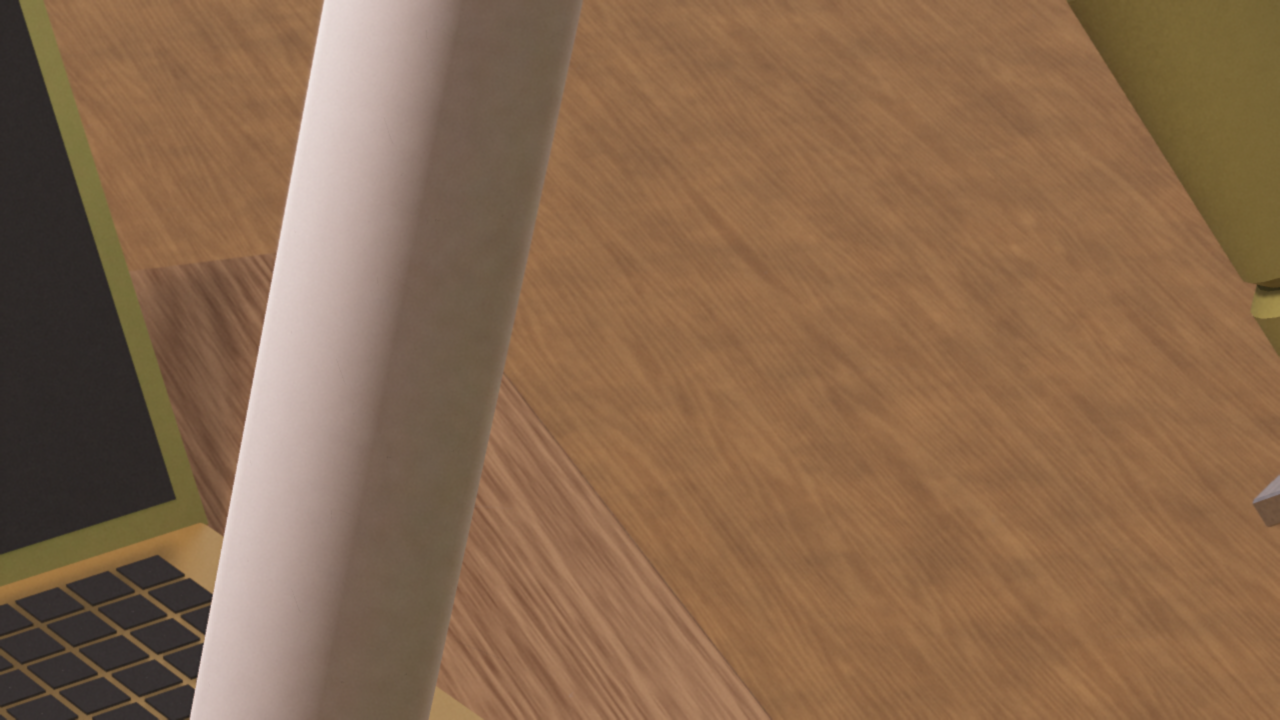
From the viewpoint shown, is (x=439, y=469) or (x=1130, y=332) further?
(x=1130, y=332)

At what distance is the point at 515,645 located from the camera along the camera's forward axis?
5.074ft

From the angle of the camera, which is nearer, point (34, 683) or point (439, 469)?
point (439, 469)

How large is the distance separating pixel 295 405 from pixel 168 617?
630 mm

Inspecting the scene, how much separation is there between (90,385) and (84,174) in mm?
71

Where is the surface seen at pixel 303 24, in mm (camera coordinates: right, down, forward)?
(-271, -270, 3875)

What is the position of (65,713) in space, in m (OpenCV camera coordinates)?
(-0.176, 0.108, 1.474)

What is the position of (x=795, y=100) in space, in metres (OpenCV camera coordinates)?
(0.122, -0.203, 3.766)

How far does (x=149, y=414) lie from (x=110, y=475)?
26 mm

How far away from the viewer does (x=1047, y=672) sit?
9.737 ft

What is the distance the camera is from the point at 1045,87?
3.805 metres

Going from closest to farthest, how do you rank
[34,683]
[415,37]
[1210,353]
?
[415,37]
[34,683]
[1210,353]

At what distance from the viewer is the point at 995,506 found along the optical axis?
124.53 inches

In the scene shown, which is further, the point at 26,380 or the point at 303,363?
the point at 26,380

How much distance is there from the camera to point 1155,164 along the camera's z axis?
3.676 metres

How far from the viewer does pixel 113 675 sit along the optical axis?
149.6cm

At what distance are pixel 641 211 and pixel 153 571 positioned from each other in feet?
6.645

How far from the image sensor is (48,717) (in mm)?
1471

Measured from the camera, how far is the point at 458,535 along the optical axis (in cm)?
93.4

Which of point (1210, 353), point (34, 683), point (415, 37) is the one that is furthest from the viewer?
point (1210, 353)

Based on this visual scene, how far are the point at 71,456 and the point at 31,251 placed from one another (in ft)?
0.225

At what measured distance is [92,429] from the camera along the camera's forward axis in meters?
1.573

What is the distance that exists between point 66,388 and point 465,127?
2.331 ft
